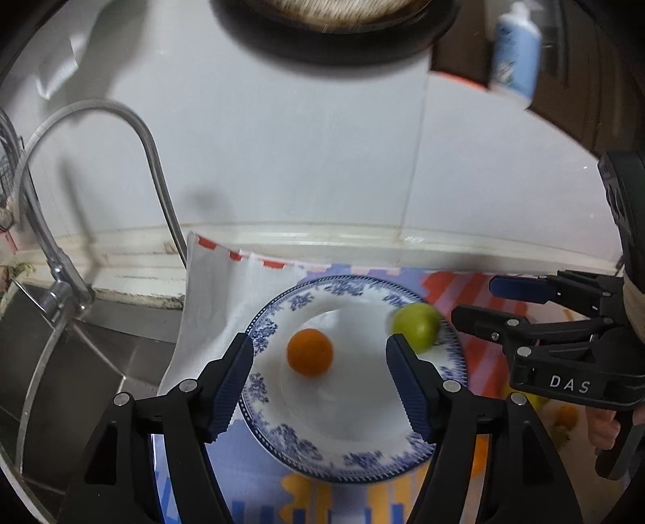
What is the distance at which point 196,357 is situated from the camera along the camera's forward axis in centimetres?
21.0

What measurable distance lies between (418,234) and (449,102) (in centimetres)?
16.7

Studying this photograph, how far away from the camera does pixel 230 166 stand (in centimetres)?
23.8

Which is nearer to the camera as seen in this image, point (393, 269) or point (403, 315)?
point (403, 315)

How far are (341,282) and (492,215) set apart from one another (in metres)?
0.222

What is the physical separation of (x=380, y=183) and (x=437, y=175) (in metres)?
0.068

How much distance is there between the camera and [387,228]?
289mm

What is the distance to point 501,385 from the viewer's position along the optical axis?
0.629ft

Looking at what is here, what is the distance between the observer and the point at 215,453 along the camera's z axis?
153 mm

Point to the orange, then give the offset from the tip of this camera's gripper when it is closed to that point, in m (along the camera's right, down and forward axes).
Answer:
(309,352), offset (-0.008, 0.028, 0.063)

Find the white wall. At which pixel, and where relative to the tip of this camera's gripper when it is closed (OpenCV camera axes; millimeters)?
(323, 161), offset (4, -150, 105)

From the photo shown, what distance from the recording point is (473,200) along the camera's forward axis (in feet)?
0.829

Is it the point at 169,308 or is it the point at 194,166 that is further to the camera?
the point at 169,308

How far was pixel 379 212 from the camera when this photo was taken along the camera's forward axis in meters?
0.275

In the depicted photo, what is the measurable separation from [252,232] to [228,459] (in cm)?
24.8

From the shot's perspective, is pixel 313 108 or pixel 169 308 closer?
pixel 313 108

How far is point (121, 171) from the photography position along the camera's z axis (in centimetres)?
22.7

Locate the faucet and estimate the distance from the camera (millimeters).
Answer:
(146,138), 123 millimeters

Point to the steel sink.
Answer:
(61, 363)

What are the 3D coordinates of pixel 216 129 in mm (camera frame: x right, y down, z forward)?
(-106, -149, 208)

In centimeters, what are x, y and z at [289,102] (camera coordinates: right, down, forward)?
(-2.8, -16.2, 19.2)
